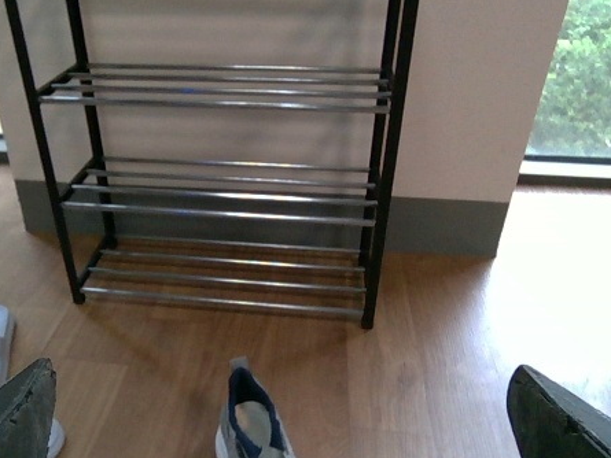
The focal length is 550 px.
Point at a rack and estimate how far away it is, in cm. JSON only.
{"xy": [180, 269], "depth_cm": 101.1}
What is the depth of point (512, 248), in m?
1.067
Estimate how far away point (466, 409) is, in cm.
73.8
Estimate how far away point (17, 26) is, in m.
0.665
